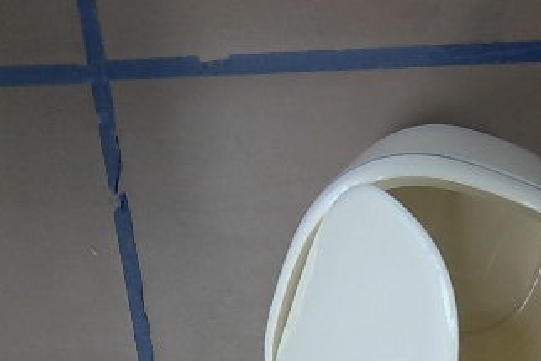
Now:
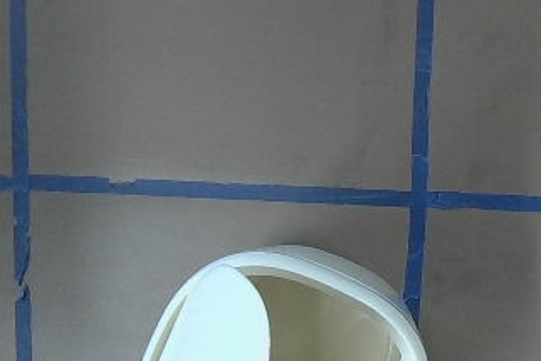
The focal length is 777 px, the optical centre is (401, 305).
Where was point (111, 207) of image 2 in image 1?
[205, 92]
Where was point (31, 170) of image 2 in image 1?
[107, 55]
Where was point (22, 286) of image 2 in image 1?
[118, 194]
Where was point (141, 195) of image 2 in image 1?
[239, 75]
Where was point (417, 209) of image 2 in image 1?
out of view
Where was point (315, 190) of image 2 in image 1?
[448, 49]
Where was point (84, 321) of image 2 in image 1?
[192, 229]
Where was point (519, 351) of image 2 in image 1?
out of view
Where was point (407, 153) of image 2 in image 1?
out of view
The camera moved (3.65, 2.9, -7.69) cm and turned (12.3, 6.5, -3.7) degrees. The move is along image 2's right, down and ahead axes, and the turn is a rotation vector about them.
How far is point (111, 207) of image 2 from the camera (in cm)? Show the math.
Match in image 1: (205, 92)
Lens distortion: small
With the camera's turn undone = (205, 92) rotated by (-12.3, -6.5, 3.7) degrees = (126, 245)
Parallax in y = 245 − 207 = 38 px
Pixels from centre = 245 − 305 = -60 px
Depth = (focal length × move down − pixels from centre × move ahead) / parallax = (777 × 2.9 − (-60) × (-7.69)) / 38 = (2253.3 − 461.4) / 38 = 1791.9 / 38 = 47.2 cm
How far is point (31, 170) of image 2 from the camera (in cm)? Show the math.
Match in image 1: (107, 55)
Lens distortion: small
With the camera's turn undone = (107, 55) rotated by (-12.3, -6.5, 3.7) degrees = (30, 201)
Parallax in y = 201 − 170 = 31 px
Pixels from centre = 201 − 305 = -104 px
Depth = (focal length × move down − pixels from centre × move ahead) / parallax = (777 × 2.9 − (-104) × (-7.69)) / 31 = (2253.3 − 799.76) / 31 = 1453.54 / 31 = 46.9 cm
